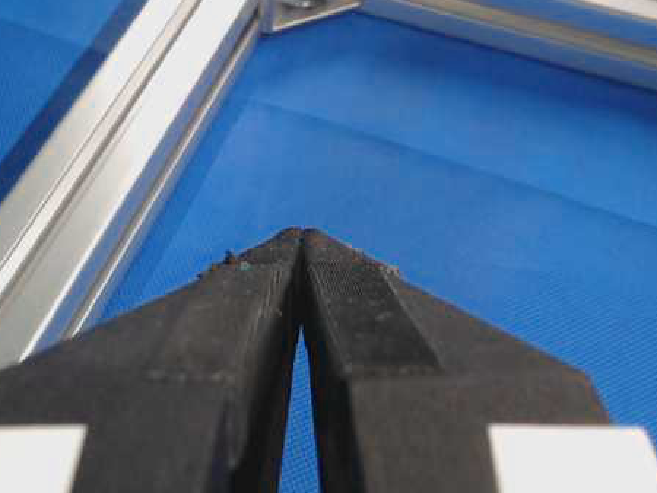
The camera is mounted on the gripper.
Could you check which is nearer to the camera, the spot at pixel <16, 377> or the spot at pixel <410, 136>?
spot at pixel <16, 377>
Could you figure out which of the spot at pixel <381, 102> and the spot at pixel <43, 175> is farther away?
spot at pixel <381, 102>
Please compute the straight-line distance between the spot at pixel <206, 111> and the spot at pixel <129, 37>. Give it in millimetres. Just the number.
34
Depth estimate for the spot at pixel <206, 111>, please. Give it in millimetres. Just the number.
300
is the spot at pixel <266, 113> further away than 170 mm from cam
Yes.
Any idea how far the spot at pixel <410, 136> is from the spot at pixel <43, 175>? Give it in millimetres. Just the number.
121
